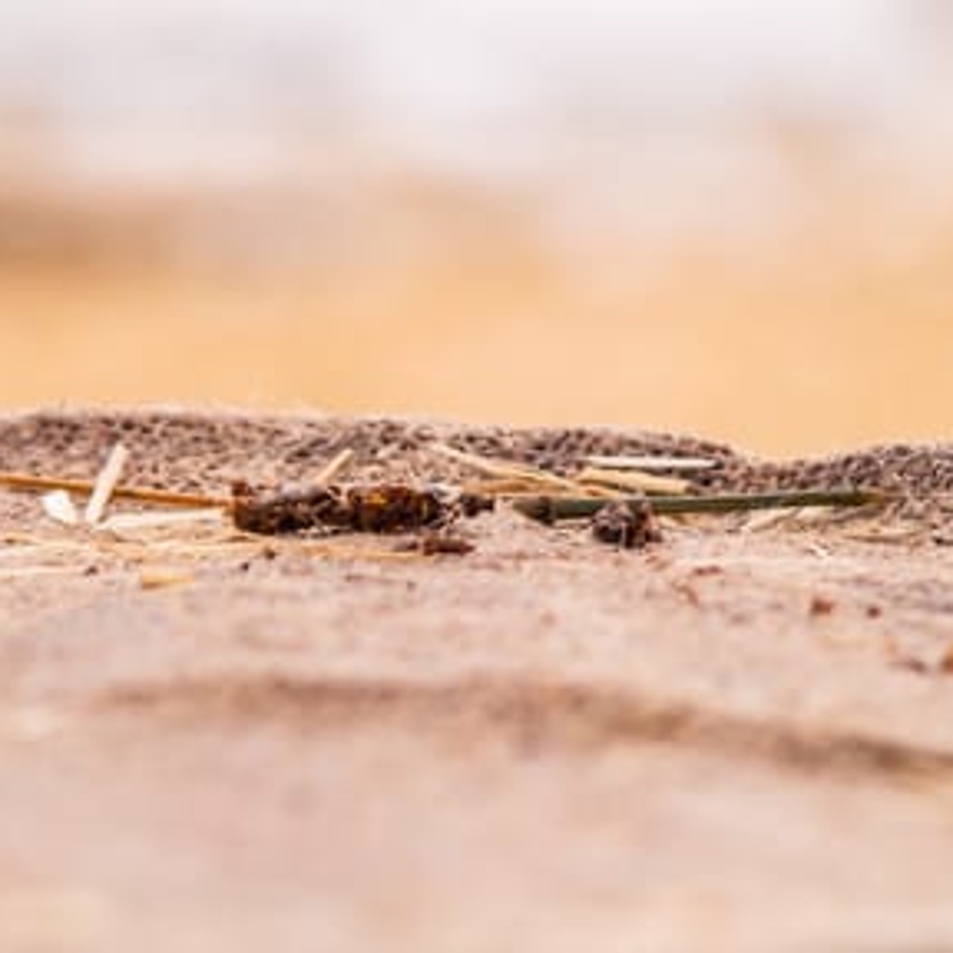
### Determine the physical width of the broken straw piece located at 646,461.
~2 millimetres

### How far does the broken straw piece located at 646,461 lie from the point of view of this shot?
~542 millimetres

### Looking at this picture, how long is the dark brown debris located at 349,507?
~31 millimetres

### I need the length of the broken straw piece located at 646,461.
~17 millimetres

